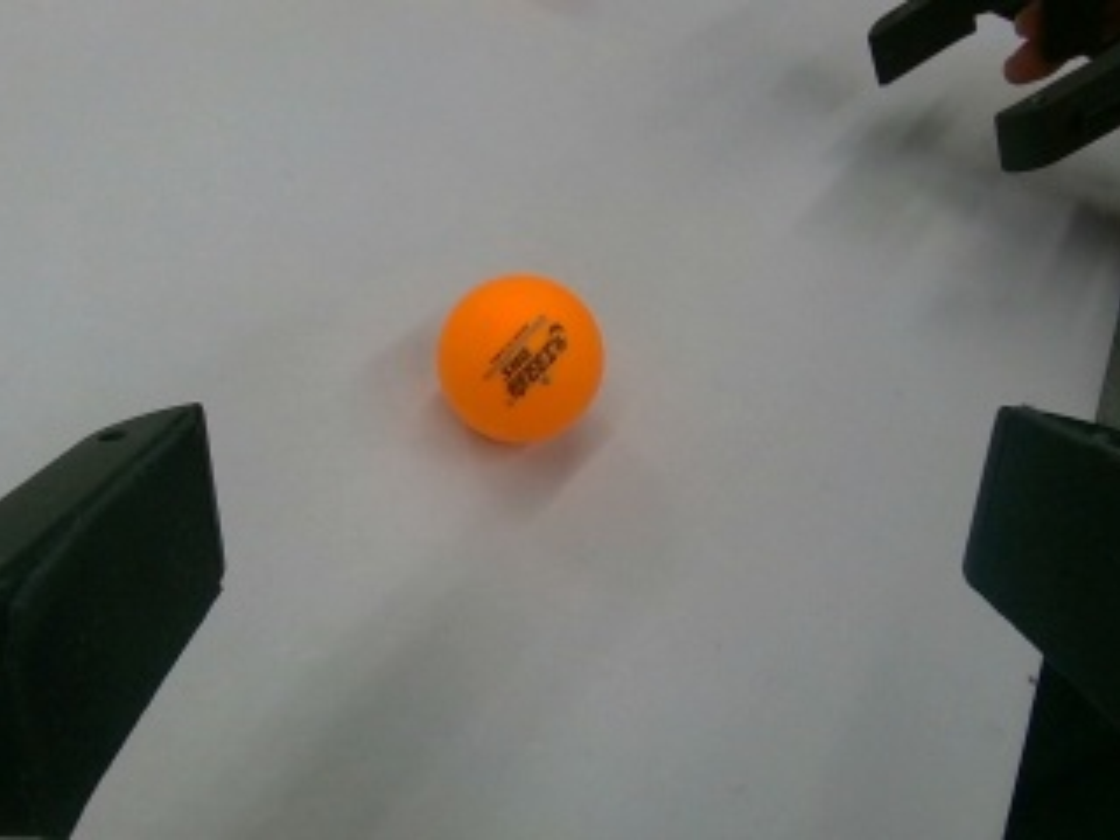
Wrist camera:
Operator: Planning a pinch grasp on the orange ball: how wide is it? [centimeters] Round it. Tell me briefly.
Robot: About 4 cm, judging by the image.
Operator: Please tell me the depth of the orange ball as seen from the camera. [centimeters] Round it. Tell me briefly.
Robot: I'd estimate 17 cm.
